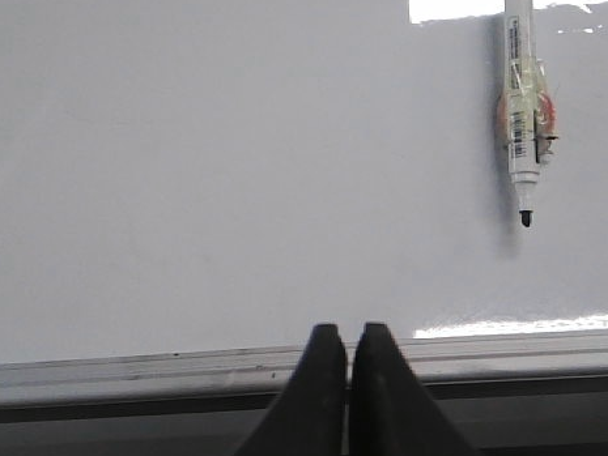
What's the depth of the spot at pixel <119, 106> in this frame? roughly 0.355 meters
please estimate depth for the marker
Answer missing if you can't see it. roughly 0.312 meters
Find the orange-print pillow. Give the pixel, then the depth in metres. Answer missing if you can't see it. missing
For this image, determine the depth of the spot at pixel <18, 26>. roughly 0.369 meters
